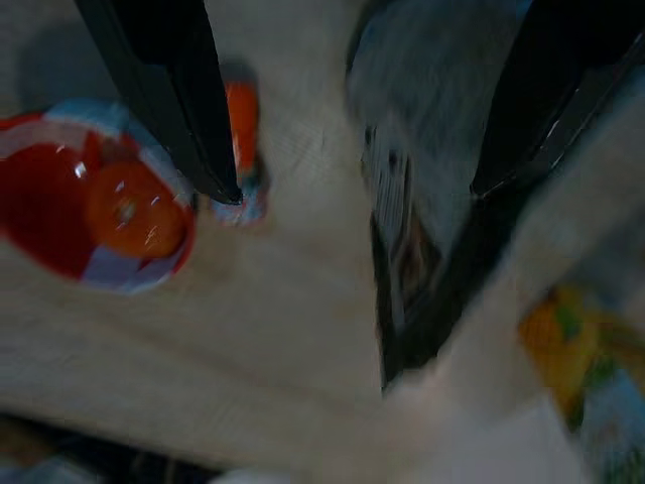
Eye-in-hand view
depth to the spot at (563,419): 32.2 cm
distance from camera to the spot at (293,148): 28.0 cm
which nearer the spot at (295,146) vs the spot at (505,86): The spot at (505,86)
the spot at (487,157) observed depth: 10.0 cm
Euclidean the spot at (293,148)–the spot at (487,157): 19.6 cm
